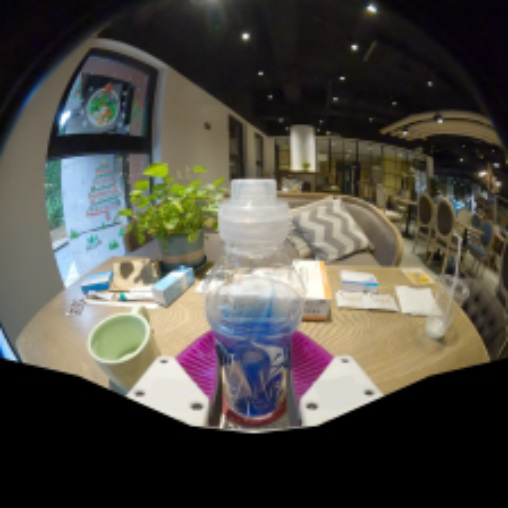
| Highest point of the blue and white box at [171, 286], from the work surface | 4 cm. |
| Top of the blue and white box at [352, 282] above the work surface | 2 cm. |
